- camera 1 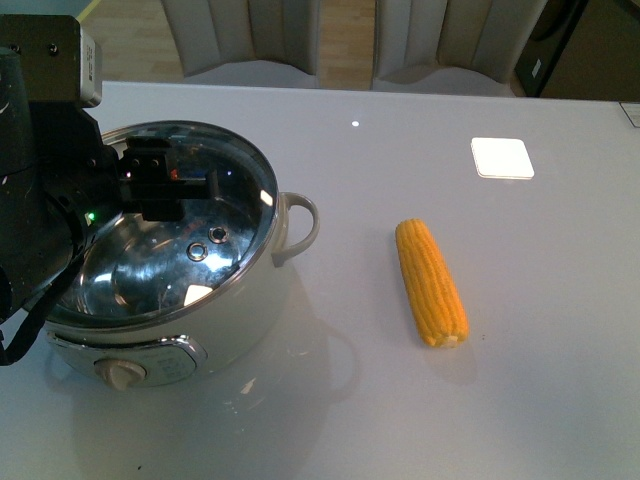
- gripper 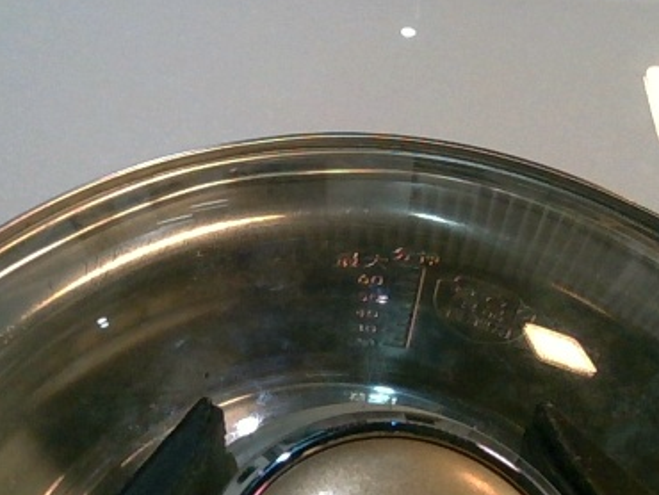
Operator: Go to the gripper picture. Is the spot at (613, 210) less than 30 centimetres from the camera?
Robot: Yes.
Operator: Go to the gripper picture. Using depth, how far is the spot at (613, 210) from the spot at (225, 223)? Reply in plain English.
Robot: The spot at (613, 210) and the spot at (225, 223) sit about 9.5 centimetres from each other.
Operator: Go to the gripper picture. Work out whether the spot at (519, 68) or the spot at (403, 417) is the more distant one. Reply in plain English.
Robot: Of the spot at (519, 68) and the spot at (403, 417), the camera is farther from the spot at (519, 68).
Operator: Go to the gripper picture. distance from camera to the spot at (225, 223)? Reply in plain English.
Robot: Relative to the camera, the spot at (225, 223) sits at a depth of 17.9 centimetres.
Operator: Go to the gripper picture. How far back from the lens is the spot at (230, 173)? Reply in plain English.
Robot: The distance between the camera and the spot at (230, 173) comes out to 18.0 centimetres.
